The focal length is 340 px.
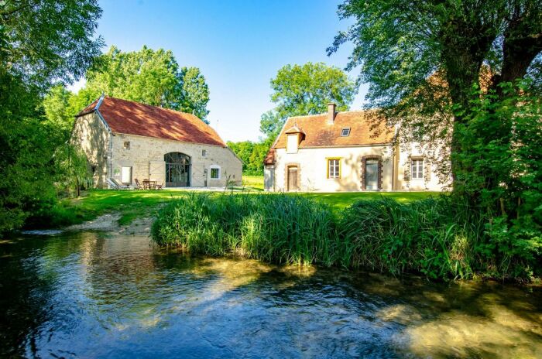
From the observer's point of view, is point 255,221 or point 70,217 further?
point 70,217

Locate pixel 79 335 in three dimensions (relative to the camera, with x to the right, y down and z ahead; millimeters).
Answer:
(-2139, 1742, 3838)

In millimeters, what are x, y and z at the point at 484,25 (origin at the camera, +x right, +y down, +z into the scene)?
(4579, -3315, 7379)

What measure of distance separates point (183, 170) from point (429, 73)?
22.4 m

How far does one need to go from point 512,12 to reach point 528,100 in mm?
3354

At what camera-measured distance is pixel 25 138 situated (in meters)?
7.55

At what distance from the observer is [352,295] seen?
5234 millimetres

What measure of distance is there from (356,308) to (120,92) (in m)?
38.9

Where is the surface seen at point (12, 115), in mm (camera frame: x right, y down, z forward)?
(-5124, -1264, 6801)

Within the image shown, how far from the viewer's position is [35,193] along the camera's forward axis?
24.8ft

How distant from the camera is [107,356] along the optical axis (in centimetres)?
342

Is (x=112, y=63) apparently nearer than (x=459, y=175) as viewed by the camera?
No

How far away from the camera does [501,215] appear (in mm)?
5902

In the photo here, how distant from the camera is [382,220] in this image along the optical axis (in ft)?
22.1

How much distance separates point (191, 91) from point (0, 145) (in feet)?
120

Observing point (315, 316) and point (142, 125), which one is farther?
point (142, 125)

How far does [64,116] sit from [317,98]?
28.1 meters

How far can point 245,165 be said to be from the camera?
4316cm

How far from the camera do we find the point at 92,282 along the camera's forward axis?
18.6 ft

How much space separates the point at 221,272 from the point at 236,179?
83.8 feet

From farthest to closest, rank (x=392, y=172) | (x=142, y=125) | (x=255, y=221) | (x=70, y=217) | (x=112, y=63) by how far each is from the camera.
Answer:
(x=112, y=63) > (x=142, y=125) > (x=392, y=172) > (x=70, y=217) > (x=255, y=221)

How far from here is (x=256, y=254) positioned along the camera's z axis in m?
7.32

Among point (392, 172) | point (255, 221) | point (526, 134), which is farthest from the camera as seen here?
point (392, 172)
